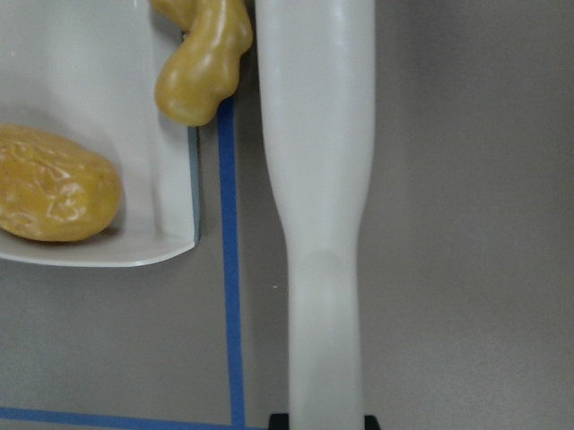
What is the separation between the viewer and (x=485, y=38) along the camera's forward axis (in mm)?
221

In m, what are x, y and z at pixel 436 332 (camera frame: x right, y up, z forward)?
(0.093, -0.075, 0.260)

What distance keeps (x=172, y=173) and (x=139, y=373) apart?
0.486 feet

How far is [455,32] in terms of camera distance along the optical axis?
22.2 centimetres

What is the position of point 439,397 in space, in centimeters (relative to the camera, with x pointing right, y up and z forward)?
(9.8, -11.9, 26.8)

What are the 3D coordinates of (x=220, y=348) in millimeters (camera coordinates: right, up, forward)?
(-46, -92, 283)

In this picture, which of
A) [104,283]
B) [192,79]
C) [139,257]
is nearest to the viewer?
[192,79]

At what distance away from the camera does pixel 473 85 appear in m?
0.227

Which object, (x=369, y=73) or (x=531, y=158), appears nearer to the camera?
(x=369, y=73)

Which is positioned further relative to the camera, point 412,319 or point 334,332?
point 412,319

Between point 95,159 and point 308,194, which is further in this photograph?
point 95,159

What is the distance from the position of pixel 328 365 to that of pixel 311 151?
6.6 cm

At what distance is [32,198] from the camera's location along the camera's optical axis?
22.3cm

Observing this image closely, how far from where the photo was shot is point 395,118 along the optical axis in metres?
0.236

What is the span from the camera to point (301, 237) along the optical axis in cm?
13.1

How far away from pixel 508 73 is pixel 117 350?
11.98 inches

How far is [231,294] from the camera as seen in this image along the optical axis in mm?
273

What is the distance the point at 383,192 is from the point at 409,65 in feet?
0.236

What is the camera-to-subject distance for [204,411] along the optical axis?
0.295 m

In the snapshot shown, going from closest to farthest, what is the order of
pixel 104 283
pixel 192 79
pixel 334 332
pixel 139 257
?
pixel 334 332 → pixel 192 79 → pixel 139 257 → pixel 104 283

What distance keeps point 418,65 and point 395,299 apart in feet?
0.455

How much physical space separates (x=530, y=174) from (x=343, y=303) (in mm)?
166

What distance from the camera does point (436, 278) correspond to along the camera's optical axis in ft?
0.828
